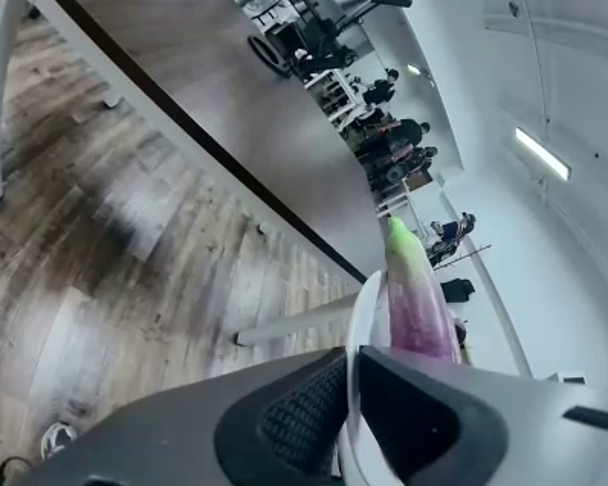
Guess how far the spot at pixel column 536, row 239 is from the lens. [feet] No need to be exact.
9 ft

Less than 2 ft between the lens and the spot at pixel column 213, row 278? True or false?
false

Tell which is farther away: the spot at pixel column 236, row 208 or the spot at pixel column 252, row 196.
the spot at pixel column 236, row 208

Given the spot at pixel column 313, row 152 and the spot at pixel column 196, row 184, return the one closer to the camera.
the spot at pixel column 313, row 152

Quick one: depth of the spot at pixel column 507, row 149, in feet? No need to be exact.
11 ft

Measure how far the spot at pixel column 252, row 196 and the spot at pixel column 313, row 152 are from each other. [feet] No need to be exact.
1 ft

